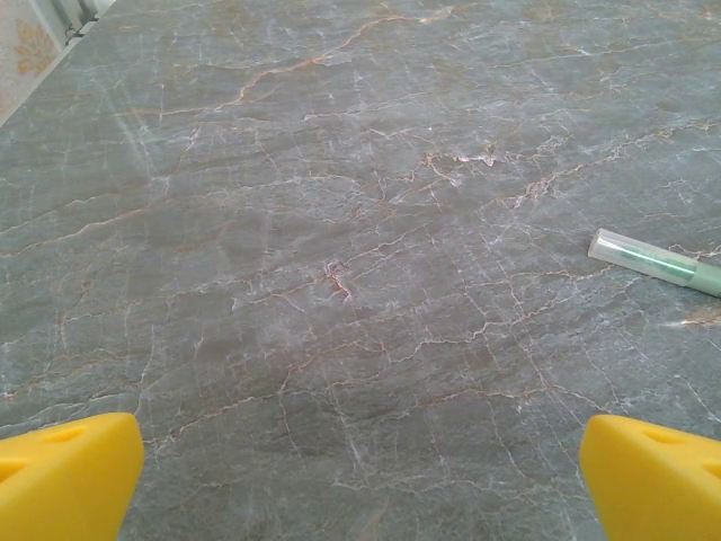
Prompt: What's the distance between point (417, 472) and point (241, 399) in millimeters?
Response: 68 mm.

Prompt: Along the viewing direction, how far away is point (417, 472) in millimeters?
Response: 147 mm.

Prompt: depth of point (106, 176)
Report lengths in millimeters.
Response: 245 mm.

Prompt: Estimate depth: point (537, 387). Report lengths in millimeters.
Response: 162 mm.

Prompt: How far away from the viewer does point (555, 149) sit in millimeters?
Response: 241 mm.

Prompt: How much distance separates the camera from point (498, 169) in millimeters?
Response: 233 mm.

